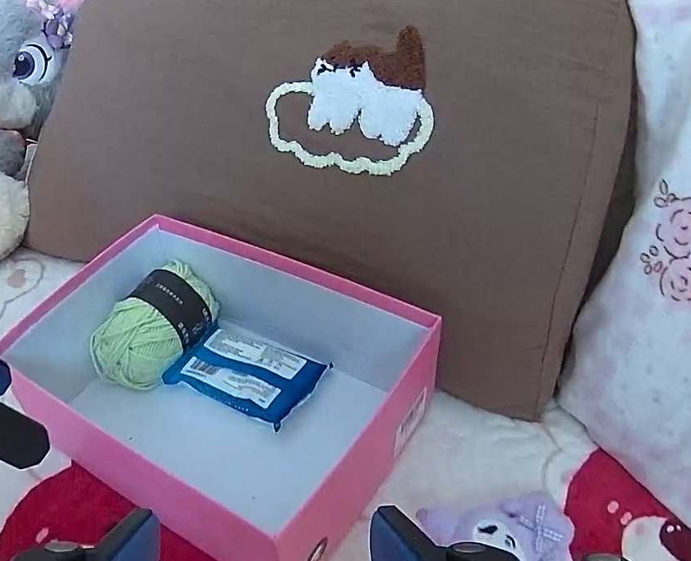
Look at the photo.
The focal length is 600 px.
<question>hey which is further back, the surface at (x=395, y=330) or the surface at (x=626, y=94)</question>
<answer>surface at (x=395, y=330)</answer>
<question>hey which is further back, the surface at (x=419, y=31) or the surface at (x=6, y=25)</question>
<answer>surface at (x=6, y=25)</answer>
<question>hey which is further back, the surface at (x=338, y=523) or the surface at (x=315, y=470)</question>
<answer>surface at (x=315, y=470)</answer>
